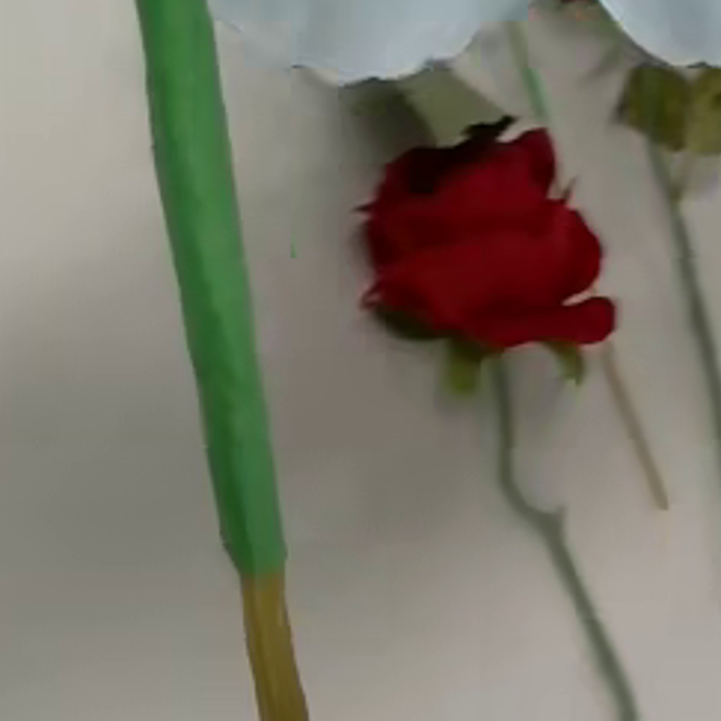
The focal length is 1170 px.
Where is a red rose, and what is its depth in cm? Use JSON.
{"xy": [485, 241], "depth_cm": 35.6}
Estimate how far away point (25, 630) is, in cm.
33.0
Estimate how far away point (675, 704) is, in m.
0.431
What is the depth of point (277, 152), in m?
0.399
